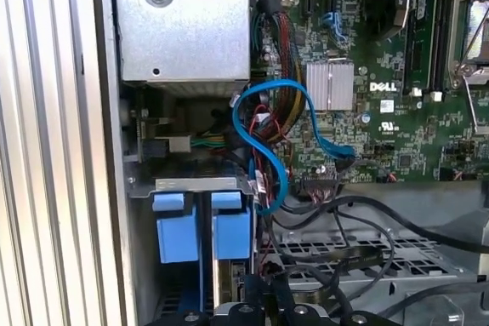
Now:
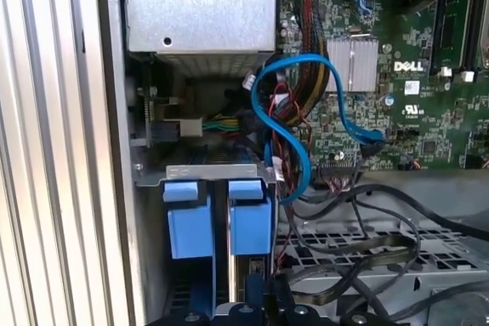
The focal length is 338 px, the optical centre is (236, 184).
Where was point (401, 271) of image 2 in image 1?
[377, 276]
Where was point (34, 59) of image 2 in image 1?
[36, 80]
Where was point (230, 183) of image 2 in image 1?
[213, 194]
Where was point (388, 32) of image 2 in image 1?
[363, 56]
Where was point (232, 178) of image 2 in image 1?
[214, 190]
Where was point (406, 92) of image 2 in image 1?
[382, 110]
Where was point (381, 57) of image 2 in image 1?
[357, 78]
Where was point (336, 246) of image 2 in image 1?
[318, 254]
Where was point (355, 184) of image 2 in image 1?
[337, 196]
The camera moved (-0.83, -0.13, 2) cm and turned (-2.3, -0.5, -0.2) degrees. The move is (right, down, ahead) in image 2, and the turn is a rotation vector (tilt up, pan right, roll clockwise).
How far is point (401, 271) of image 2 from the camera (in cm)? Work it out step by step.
Match in image 1: (377, 276)
Lens distortion: small
With the camera's turn undone = (377, 276) rotated by (2.3, 0.5, 0.2) degrees = (379, 262)
Shift in x = 379 − 401 = -22 px
Pixels from centre = 379 − 236 = 143 px
Depth = (focal length × move right − pixels from centre × move ahead) ÷ shift = (338 × (-0.83) − 143 × 2) ÷ (-22) = (-280.54 − 286) ÷ (-22) = -566.54 ÷ (-22) = 25.8 cm
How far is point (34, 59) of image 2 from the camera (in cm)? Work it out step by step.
Match in image 1: (36, 80)
Lens distortion: small
With the camera's turn undone = (36, 80) rotated by (2.3, 0.5, 0.2) degrees = (38, 65)
Shift in y = 65 − 59 = 6 px, too small to triangulate
Estimated depth ≈ 28.8 cm
